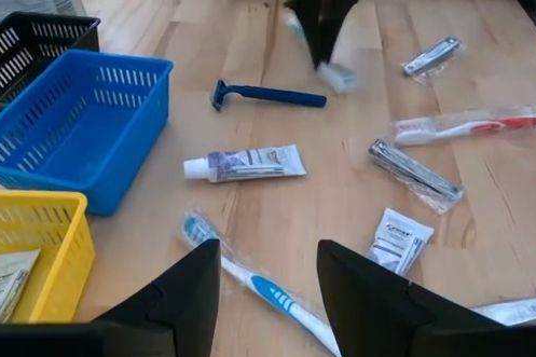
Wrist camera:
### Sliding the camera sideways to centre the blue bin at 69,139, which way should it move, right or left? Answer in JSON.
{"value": "left"}

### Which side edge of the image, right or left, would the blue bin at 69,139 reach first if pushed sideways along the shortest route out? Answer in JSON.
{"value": "left"}

